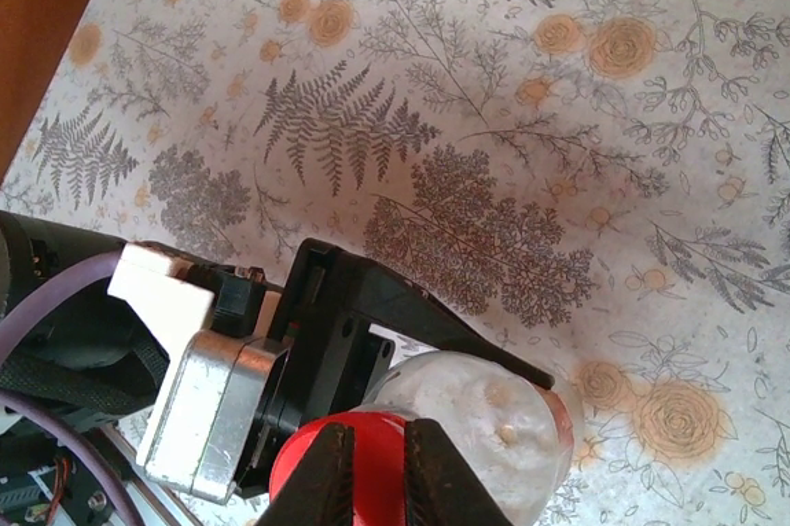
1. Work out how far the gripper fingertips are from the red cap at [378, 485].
around 0.013 m
